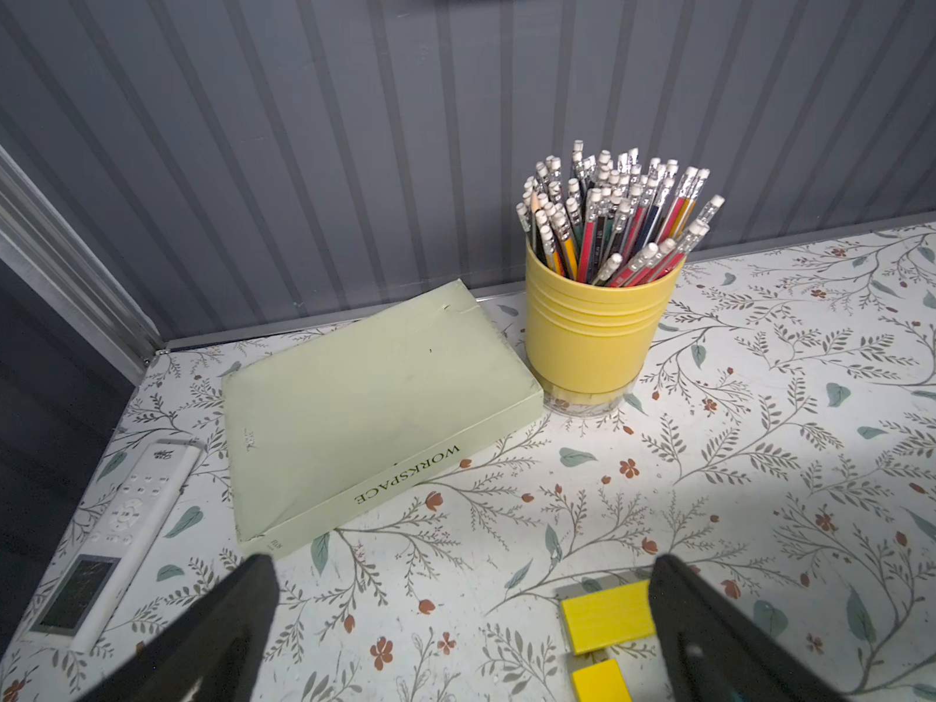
Which is the closer one to the gripper tips, the pale green book at pixel (373, 414) or the yellow pencil cup at pixel (592, 339)? yellow pencil cup
